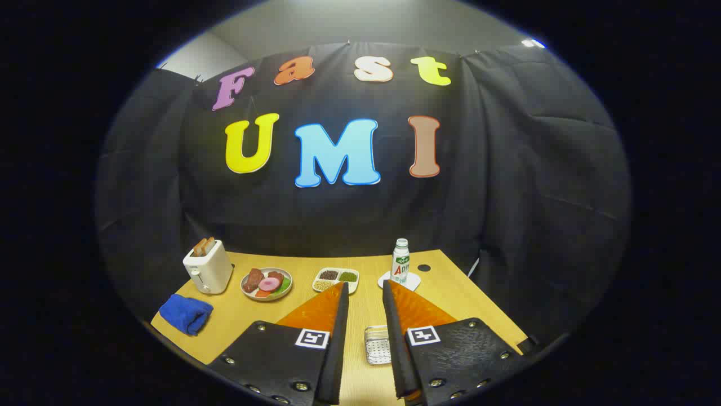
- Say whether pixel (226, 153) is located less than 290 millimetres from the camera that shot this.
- No.
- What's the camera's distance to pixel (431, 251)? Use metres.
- 0.882 metres.
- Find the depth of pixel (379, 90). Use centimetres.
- 65.5 centimetres.
